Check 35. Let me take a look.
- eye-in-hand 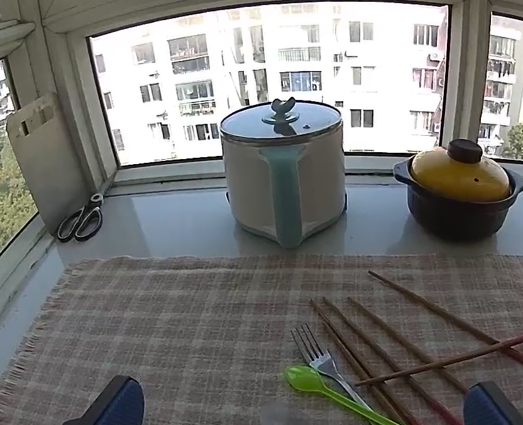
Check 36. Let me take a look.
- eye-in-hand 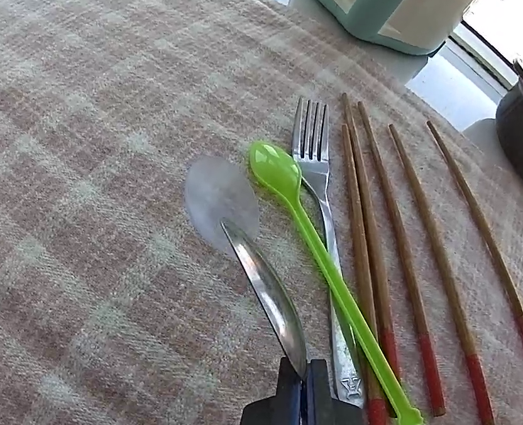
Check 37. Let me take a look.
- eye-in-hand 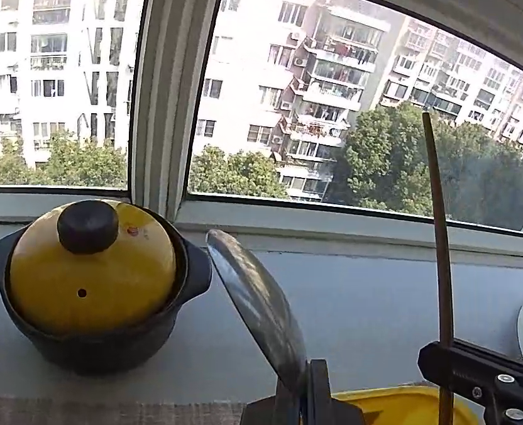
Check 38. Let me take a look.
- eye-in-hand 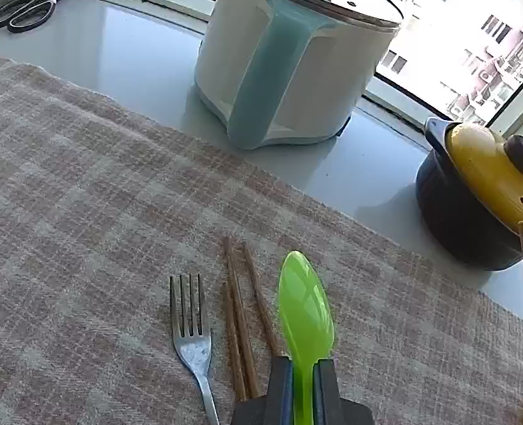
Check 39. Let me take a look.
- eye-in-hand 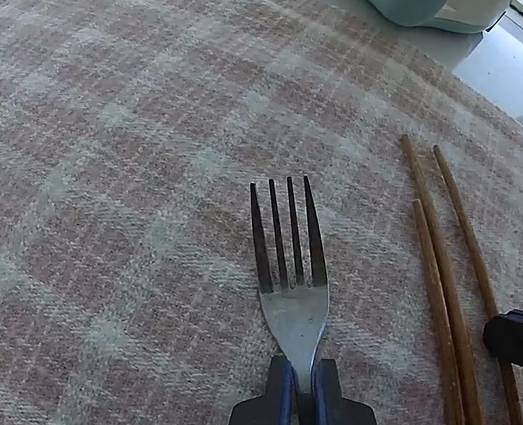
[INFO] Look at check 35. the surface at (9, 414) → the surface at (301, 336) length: 34.7 centimeters
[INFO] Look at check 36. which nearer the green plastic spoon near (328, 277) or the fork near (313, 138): the green plastic spoon
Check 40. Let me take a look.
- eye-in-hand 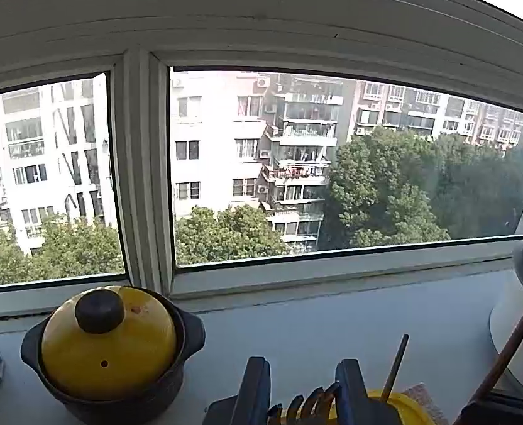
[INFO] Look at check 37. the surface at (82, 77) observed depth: 37.1 centimeters
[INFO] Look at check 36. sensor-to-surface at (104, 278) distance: 15.6 centimeters
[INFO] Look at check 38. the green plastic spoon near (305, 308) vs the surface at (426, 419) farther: the surface at (426, 419)
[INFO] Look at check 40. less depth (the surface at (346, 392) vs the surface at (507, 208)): the surface at (346, 392)
